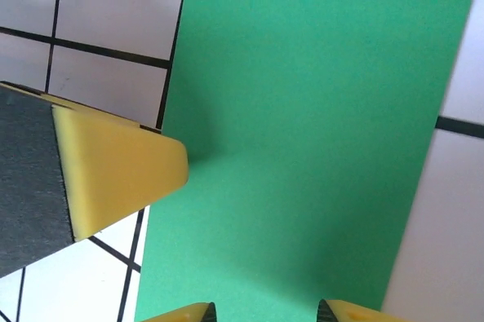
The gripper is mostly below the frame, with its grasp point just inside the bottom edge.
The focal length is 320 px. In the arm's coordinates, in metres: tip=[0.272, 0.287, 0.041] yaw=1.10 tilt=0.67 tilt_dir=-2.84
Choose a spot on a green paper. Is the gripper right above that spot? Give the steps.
Green paper: pixel (304, 103)
Spot straight below the gripper: (307, 291)
Error right in the image ≈ 0.001 m
Error up in the image ≈ 0.068 m
Image right, in the arm's axes = (cos(yaw), sin(yaw)) = (cos(1.10), sin(1.10)) = (0.454, 0.891)
Image up, in the arm's axes = (-sin(yaw), cos(yaw)) = (-0.891, 0.454)
Move = error right · image right + error up · image up = 0.001 · (0.454, 0.891) + 0.068 · (-0.891, 0.454) = (-0.060, 0.032) m
Goal = tip + move = (0.272, 0.287) + (-0.060, 0.032) = (0.212, 0.319) m
Distance to move = √((-0.060)² + 0.032²) = 0.068 m
Lined up (within 0.02 m)? 0.068 ≥ 0.02, so no
